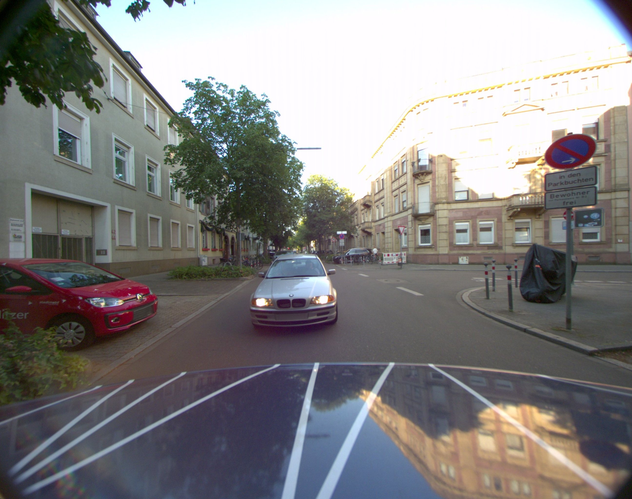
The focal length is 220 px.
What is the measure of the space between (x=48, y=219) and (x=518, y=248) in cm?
2711

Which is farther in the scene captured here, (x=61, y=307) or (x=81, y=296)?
(x=81, y=296)

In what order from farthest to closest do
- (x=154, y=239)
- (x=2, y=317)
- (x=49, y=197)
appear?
(x=154, y=239) → (x=49, y=197) → (x=2, y=317)

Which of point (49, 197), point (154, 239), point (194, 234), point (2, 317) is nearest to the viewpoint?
point (2, 317)

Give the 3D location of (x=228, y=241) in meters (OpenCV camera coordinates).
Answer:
(-12.35, -1.46, 30.96)

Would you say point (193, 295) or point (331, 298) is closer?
point (331, 298)

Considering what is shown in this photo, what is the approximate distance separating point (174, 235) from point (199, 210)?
15.8 ft

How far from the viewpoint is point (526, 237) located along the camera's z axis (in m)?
16.9

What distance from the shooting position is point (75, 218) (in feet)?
32.8

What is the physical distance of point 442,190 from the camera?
1815 centimetres

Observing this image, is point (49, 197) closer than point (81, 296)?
No

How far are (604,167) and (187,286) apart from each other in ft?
90.4

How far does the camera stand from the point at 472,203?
17718 millimetres

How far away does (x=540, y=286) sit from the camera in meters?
5.63

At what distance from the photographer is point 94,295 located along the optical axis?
12.9 feet

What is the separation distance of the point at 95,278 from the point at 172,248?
45.4ft

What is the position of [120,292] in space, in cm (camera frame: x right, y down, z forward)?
(-395, 81, 447)

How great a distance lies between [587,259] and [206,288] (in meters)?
24.8

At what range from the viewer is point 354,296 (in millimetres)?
7557

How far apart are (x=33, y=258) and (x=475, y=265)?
81.5ft

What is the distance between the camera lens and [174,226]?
1721cm

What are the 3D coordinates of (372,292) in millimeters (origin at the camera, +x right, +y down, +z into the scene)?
(2076, 1507, 8347)

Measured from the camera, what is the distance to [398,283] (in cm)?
1041
